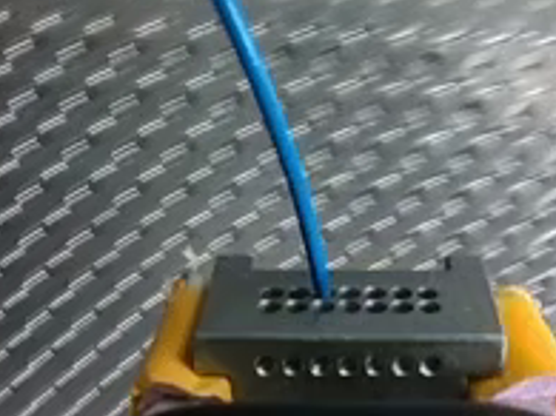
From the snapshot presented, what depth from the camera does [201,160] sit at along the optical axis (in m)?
0.36

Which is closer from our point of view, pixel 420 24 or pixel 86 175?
pixel 420 24

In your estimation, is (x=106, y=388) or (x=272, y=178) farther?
(x=106, y=388)

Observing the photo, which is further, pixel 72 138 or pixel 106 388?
pixel 106 388

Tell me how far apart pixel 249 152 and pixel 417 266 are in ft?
0.30

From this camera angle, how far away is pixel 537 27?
1.098ft

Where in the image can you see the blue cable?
(266, 101)

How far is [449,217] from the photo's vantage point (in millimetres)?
370

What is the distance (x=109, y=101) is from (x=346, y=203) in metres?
0.11

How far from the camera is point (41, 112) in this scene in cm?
35.8

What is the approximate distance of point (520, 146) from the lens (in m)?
0.36

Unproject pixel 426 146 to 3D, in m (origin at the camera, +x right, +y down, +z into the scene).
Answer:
(0.063, -0.026, 0.358)

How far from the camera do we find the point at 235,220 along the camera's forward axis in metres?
0.38

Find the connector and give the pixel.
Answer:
[349,326]

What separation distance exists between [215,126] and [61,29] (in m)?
0.07

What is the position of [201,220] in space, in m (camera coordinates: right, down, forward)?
(-0.033, 0.006, 0.376)

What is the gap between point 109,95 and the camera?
35.4 centimetres

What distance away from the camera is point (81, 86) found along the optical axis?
35.3 cm
